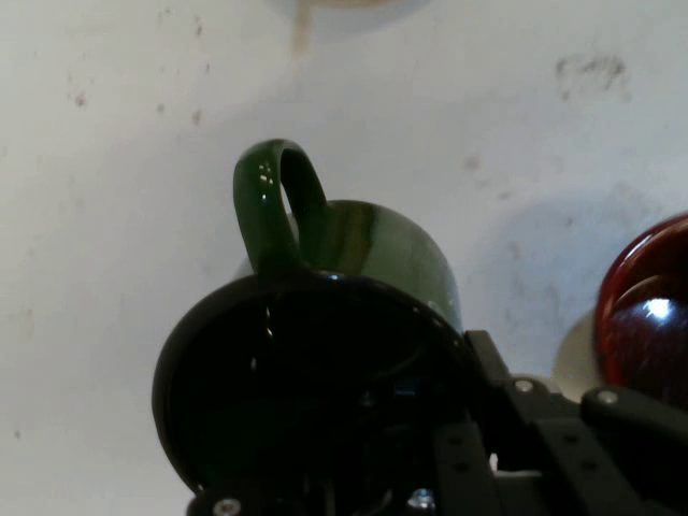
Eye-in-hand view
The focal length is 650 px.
(1) Depth reading at the red mug at (645,324)? I need it in mm. No need to be exact.
Solution: Approximately 322 mm.
(2) From the camera, how far is the point at (87,153)? I need it in mm. No need to be exact.
Solution: Approximately 445 mm.
(3) What distance is the point at (158,319) from the camera at? I need it in mm. No need to be exact.
Solution: Approximately 405 mm.
